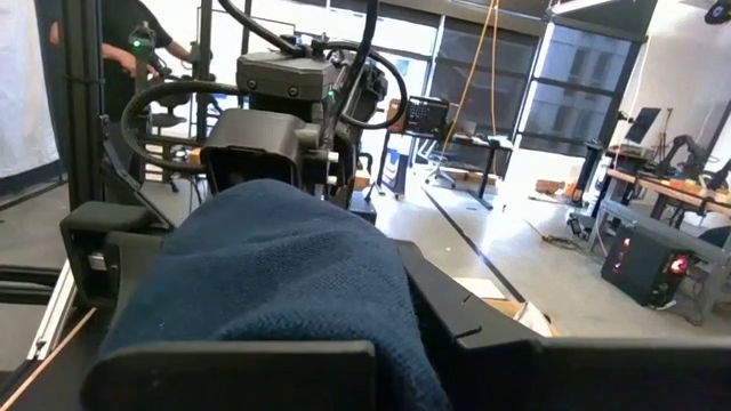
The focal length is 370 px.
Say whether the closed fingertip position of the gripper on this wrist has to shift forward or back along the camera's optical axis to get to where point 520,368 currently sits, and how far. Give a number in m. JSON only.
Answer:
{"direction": "back", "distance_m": 0.069}

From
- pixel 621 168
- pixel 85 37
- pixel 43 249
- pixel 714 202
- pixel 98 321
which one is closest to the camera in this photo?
pixel 85 37

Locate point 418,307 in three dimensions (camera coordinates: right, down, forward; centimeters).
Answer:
(1.1, 2.2, 7.6)

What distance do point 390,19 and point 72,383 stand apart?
4728mm

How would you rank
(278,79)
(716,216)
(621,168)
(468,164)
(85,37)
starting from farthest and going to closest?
(468,164) → (621,168) → (716,216) → (85,37) → (278,79)

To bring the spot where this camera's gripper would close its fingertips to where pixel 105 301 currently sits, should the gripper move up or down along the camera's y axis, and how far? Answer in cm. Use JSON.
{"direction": "down", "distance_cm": 3.8}

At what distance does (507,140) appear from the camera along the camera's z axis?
4.484 metres

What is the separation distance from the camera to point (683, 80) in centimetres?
427.9

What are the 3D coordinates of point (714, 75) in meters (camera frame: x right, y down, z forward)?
(3.996, -1.437, 4.181)

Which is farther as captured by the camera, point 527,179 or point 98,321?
point 527,179

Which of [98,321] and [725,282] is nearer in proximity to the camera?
[98,321]

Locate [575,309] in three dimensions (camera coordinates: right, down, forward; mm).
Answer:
(1473, 750, 2561)

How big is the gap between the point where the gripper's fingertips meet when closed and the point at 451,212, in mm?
4144

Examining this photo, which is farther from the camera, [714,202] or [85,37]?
[714,202]

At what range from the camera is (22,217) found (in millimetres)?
2515

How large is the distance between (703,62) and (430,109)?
128.42 inches

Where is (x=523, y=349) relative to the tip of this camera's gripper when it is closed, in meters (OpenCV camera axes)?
(0.006, -0.003, -0.070)

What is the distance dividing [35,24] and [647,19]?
6215mm

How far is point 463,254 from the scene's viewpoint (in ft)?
10.288

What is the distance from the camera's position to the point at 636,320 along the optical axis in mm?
2571

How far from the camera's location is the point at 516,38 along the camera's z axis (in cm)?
458.0

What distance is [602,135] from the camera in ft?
16.198

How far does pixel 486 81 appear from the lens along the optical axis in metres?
4.713

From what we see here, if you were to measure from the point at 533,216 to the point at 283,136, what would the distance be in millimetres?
4721

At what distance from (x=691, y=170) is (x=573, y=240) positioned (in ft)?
3.726

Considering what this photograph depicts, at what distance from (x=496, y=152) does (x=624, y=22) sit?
2.141 metres

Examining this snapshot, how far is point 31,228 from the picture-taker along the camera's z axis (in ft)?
7.844
